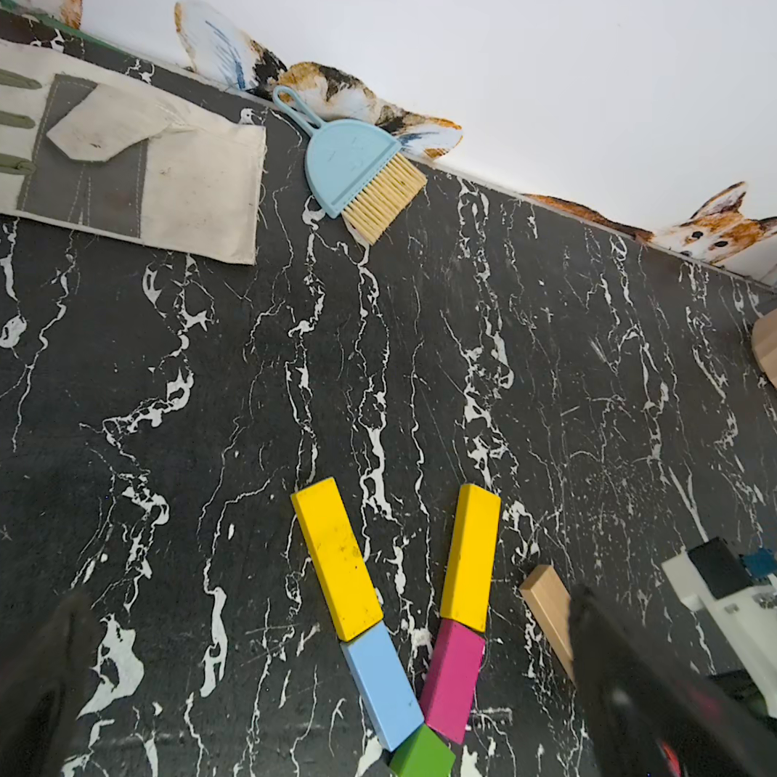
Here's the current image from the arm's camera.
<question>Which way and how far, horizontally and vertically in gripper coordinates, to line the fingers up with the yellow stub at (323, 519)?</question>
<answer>Shift 0.8 cm to the left and 15.6 cm down.</answer>
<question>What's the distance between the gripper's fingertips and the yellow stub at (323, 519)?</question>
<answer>Something like 23.3 cm.</answer>
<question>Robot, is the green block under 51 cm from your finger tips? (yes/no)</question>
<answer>yes</answer>
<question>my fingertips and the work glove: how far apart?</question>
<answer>approx 37.1 cm</answer>
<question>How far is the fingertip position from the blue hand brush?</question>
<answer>39.9 cm from the fingertips.</answer>
